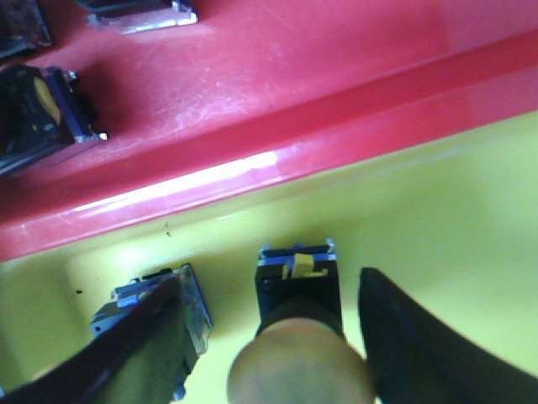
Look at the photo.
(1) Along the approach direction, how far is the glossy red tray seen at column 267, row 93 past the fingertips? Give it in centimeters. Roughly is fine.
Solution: 7
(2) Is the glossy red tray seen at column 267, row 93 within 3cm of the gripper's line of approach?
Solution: No.
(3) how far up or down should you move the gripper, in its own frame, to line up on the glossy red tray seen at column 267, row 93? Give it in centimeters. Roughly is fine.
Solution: 5 up
